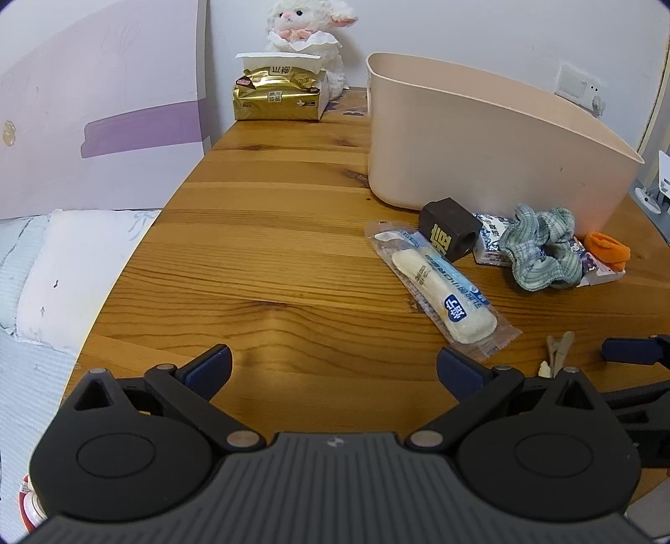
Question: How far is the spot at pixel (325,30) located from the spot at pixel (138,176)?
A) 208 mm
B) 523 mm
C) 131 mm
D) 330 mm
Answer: B

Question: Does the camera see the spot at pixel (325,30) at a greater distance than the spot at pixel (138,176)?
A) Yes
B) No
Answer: B

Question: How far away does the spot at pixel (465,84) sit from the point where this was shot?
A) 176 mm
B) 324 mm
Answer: B

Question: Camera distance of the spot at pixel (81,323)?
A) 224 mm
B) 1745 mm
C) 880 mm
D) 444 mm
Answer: D

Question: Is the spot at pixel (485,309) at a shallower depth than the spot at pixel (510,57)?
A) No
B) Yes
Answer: B

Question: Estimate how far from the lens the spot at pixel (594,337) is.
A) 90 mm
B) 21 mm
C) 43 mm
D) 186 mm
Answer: D

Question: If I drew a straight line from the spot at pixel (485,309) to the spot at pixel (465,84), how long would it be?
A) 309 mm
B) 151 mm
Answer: A

